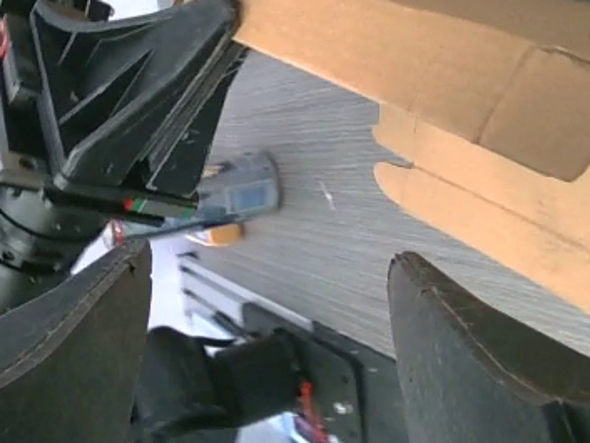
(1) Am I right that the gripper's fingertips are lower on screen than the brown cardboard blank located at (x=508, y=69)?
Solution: yes
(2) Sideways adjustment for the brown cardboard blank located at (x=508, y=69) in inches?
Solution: 1.9 to the right
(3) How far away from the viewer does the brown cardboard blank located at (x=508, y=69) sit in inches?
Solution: 5.2
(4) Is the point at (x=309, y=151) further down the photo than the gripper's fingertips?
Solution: no
